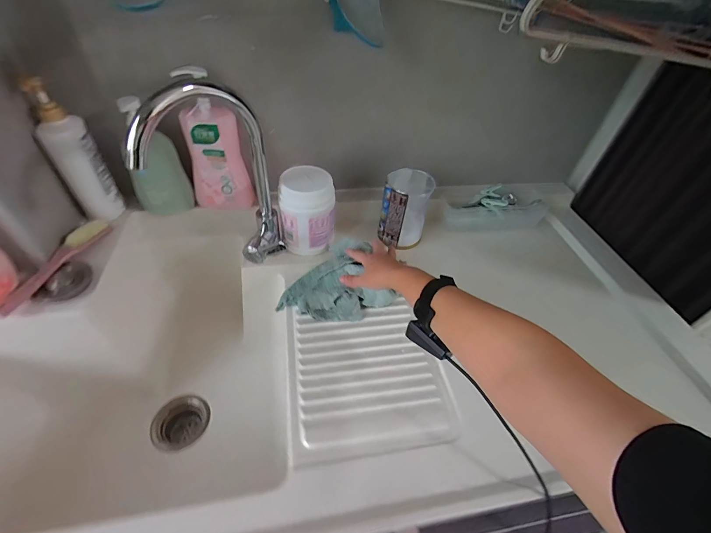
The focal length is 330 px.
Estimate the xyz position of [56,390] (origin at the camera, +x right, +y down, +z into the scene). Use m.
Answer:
(-0.572, 0.238, 0.639)

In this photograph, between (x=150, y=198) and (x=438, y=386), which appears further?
(x=150, y=198)

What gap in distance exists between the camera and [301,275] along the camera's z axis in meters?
0.685

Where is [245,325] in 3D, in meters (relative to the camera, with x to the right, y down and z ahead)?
(-0.247, 0.132, 0.752)

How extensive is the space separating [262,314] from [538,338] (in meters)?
0.541

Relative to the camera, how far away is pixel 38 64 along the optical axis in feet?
1.804

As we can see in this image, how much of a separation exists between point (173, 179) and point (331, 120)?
0.365m

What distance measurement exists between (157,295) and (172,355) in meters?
0.135

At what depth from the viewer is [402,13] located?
621 millimetres

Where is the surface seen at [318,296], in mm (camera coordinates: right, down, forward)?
(-68, 53, 604)

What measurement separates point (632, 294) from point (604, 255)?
120 mm

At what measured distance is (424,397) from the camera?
51.9cm

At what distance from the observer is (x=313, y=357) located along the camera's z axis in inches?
21.75

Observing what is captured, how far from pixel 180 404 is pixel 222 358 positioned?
0.123m

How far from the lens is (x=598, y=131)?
903mm

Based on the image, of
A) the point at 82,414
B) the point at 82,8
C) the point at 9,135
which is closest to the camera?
the point at 9,135

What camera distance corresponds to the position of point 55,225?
585 mm

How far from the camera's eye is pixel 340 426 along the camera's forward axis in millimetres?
482

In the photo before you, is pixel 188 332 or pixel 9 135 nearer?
pixel 9 135

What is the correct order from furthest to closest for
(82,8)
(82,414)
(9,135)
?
(82,414)
(82,8)
(9,135)

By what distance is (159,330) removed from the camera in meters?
0.714

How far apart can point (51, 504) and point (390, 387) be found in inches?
25.27
